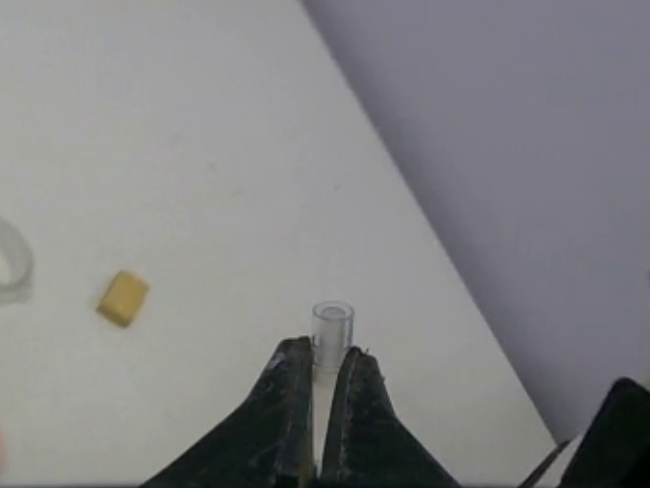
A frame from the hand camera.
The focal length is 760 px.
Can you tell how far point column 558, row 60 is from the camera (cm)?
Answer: about 75.4 cm
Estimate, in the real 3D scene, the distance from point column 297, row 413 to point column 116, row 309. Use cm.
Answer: about 40.1 cm
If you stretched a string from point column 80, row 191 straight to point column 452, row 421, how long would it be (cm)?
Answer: about 37.7 cm
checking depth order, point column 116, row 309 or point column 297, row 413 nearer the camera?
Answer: point column 297, row 413
